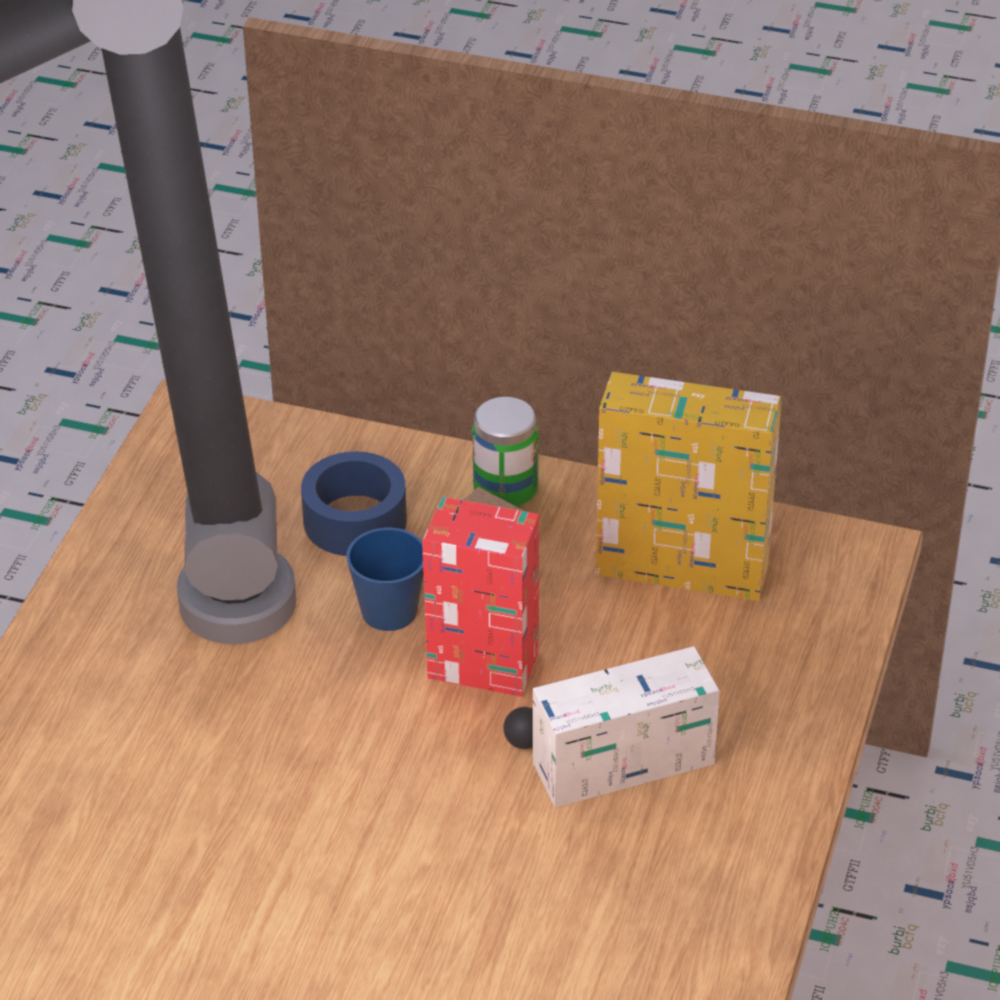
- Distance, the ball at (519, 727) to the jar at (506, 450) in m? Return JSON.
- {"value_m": 0.34}
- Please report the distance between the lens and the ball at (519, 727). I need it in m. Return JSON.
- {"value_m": 2.56}
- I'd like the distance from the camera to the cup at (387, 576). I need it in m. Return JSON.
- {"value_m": 2.73}
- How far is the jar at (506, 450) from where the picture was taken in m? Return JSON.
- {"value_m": 2.78}
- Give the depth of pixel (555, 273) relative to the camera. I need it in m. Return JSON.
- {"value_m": 3.14}
